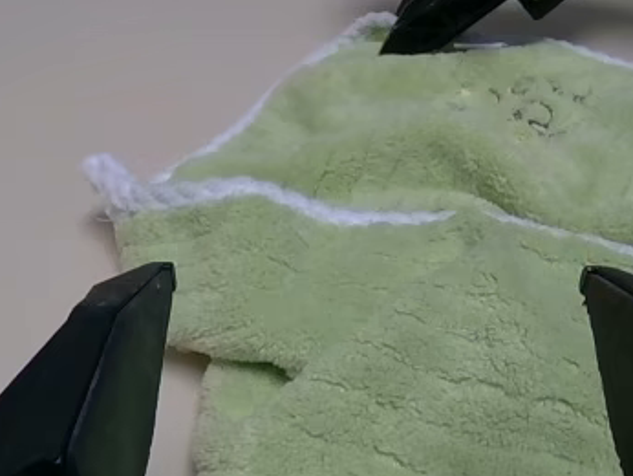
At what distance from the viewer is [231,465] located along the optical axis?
0.202 metres

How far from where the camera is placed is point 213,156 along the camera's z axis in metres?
0.320

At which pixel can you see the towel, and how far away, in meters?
[456, 359], 0.212 meters

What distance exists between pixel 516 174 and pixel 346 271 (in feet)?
0.295

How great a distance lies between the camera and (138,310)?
4.30 inches

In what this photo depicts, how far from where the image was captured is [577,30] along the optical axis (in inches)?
16.90

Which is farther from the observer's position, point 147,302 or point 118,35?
point 118,35

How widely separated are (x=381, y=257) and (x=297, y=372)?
55 millimetres

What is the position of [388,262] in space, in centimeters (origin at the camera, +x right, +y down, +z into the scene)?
(2.6, 0.9, 25.6)

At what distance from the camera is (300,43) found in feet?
1.376

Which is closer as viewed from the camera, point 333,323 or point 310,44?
point 333,323

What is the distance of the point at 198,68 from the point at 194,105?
3.9 cm

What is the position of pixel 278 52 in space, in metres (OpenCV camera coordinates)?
(-0.021, -0.106, 0.410)

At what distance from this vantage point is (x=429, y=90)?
0.361 meters

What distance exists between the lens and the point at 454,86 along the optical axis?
14.23 inches

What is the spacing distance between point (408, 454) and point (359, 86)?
217mm

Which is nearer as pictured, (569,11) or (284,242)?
(284,242)

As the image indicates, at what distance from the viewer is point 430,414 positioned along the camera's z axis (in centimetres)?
20.3
